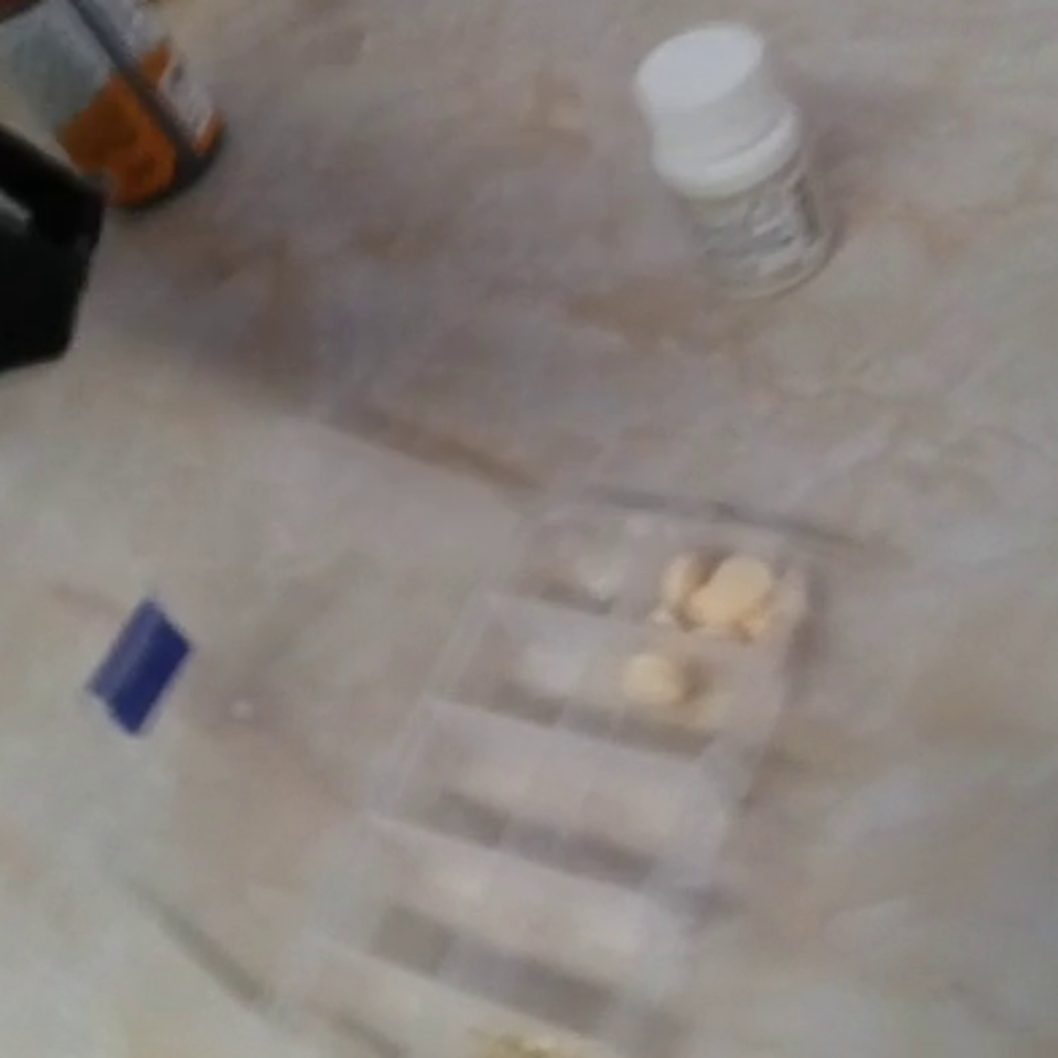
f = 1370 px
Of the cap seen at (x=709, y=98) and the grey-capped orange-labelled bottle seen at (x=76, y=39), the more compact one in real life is the cap.
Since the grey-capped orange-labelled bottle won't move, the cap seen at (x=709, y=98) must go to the left in the image to meet it.
